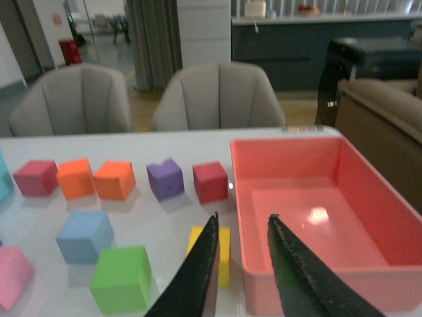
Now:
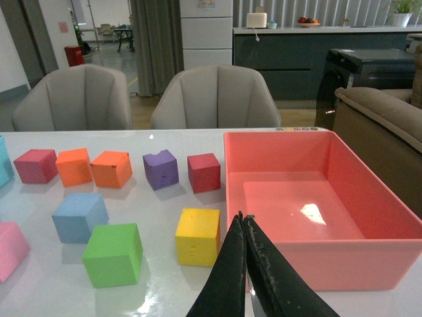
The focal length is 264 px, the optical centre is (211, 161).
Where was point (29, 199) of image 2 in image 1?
[31, 214]
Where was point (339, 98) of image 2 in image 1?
[343, 91]
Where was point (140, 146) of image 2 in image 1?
[142, 151]
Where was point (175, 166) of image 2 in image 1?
[180, 176]
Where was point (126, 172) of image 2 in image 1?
[130, 183]
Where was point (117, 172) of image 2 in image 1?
[121, 185]
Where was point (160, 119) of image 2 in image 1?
[161, 120]
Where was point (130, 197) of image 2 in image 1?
[135, 210]
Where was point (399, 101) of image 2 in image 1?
[404, 94]
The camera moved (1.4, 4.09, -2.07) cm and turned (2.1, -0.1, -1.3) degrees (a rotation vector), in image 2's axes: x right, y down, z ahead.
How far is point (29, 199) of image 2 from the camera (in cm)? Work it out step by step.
Same point in image 1: (31, 214)
Lens distortion: small
Without the rotation = (31, 214) rotated by (-2.1, 0.1, 1.3) degrees = (29, 220)
Disparity in y = 220 - 199 = 21 px
Pixels from centre = 220 - 161 = 59 px
Depth = (focal length * move down - pixels from centre * move ahead) / disparity = (264 * 4.09 - 59 * (-2.07)) / 21 = (1079.76 - (-122.13)) / 21 = 1201.89 / 21 = 57.2 cm
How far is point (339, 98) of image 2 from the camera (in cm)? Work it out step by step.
Same point in image 1: (343, 91)
Lens distortion: small
Without the rotation = (343, 91) rotated by (-2.1, 0.1, 1.3) degrees = (344, 104)
Disparity in y = 104 - 98 = 6 px, too small to triangulate
Depth: about 163.2 cm
